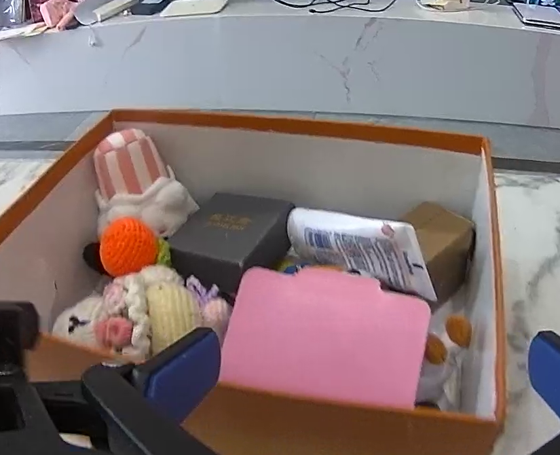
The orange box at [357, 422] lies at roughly 17.5 cm from the camera.
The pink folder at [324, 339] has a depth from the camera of 23.9 cm.
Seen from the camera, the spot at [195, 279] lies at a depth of 31.1 cm.
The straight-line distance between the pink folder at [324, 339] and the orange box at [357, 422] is 6.7 cm.
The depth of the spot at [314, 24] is 128.8 cm.
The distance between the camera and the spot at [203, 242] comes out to 33.7 cm.
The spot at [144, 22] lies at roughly 137.6 cm from the camera.
